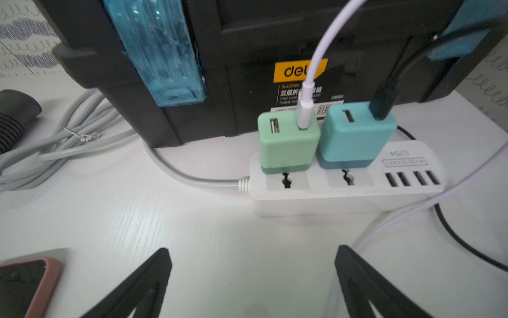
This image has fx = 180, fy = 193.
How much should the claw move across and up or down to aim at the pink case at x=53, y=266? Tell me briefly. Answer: 162 millimetres to the left and 52 millimetres down.
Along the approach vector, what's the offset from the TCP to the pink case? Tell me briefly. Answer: About 28 millimetres along the axis.
